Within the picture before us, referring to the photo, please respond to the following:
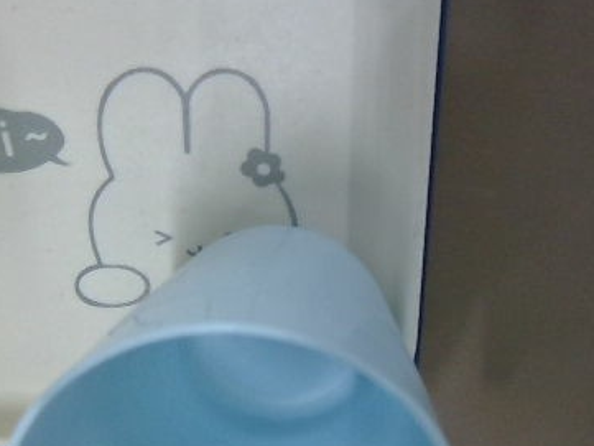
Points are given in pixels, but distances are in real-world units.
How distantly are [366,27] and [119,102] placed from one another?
0.205 feet

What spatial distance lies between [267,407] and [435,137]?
0.283ft

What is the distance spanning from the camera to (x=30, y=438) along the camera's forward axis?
0.12 metres

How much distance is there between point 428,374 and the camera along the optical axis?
0.21m

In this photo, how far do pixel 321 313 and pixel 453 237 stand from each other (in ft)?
0.26

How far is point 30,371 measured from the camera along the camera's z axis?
21.5 centimetres

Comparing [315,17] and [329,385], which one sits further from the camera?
[329,385]

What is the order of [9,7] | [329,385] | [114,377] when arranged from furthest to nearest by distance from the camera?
1. [329,385]
2. [9,7]
3. [114,377]

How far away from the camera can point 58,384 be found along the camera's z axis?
119 millimetres

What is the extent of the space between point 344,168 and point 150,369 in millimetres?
68

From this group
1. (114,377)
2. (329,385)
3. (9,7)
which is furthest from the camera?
(329,385)

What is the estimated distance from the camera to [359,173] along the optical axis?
19.0 cm

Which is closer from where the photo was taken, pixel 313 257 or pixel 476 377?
pixel 313 257

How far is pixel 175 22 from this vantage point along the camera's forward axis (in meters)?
0.18

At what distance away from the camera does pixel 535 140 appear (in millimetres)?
187

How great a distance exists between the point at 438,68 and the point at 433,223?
0.04 m

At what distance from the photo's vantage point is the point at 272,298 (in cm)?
13.0

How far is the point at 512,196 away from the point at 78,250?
11.3 cm

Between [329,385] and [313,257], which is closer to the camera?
[313,257]

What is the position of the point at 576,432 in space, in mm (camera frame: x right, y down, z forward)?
(80, 60, 212)

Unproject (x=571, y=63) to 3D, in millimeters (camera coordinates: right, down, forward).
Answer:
(67, -39, 181)

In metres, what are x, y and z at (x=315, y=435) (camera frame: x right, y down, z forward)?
(0.005, 0.056, 0.200)

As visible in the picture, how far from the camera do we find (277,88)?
0.610ft
